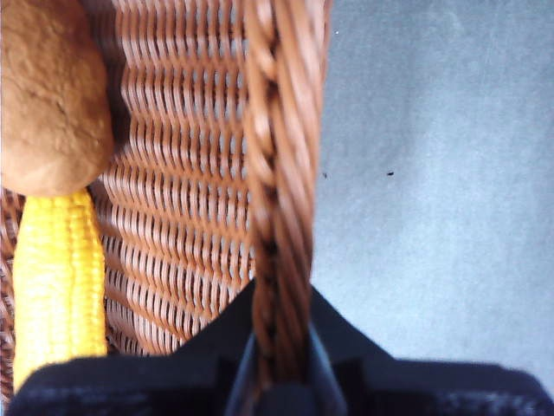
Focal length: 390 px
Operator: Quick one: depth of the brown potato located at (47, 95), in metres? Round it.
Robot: 0.17 metres
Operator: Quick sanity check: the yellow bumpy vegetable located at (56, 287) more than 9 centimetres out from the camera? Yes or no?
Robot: yes
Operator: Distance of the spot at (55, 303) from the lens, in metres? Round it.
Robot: 0.20 metres
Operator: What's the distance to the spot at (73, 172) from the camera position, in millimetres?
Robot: 181 millimetres
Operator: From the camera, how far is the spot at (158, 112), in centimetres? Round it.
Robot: 19 centimetres
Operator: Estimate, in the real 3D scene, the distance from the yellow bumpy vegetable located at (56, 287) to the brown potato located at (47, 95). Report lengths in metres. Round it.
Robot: 0.09 metres
